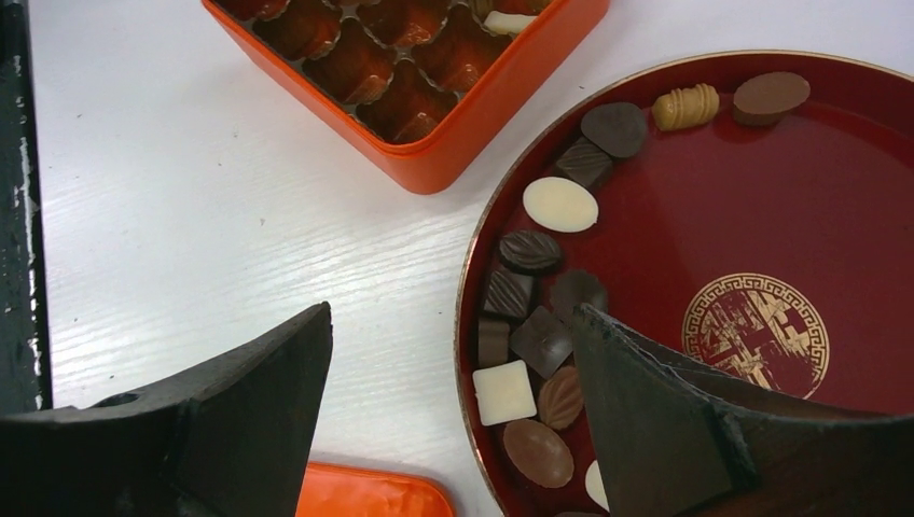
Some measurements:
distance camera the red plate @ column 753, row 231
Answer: 0.247 metres
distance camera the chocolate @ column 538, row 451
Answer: 0.222 metres
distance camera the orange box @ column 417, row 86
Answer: 0.256 metres
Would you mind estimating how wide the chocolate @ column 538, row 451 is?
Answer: 0.025 metres
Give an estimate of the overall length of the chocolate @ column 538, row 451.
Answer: 0.037 metres
